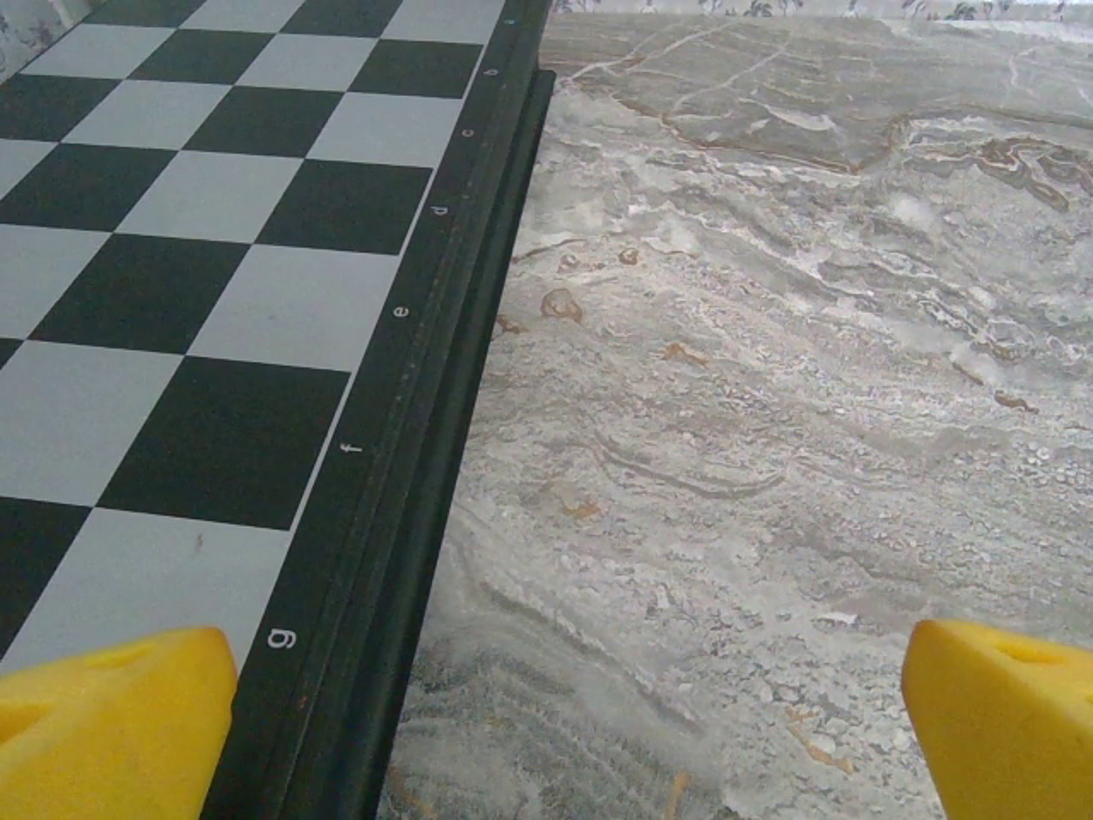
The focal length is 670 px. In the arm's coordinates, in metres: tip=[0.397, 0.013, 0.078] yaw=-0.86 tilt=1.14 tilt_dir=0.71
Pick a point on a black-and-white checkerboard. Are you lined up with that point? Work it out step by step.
Black-and-white checkerboard: pixel (204, 257)
Going straight down, the gripper lands at: (561, 761)
Error right in the image ≈ -0.095 m
Error up in the image ≈ 0.109 m
Image right, in the arm's axes = (cos(yaw), sin(yaw)) = (cos(-0.86), sin(-0.86)) = (0.652, -0.758)
Image up, in the arm's axes = (-sin(yaw), cos(yaw)) = (0.758, 0.652)
Move = error right × image right + error up × image up = -0.095 × (0.652, -0.758) + 0.109 × (0.758, 0.652) = (0.021, 0.143) m
Goal = tip + move = (0.397, 0.013) + (0.021, 0.143) = (0.418, 0.156) m
Length of the move = √(0.021² + 0.143²) = 0.145 m
Lined up (within 0.02 m)? 0.145 ≥ 0.02, so no
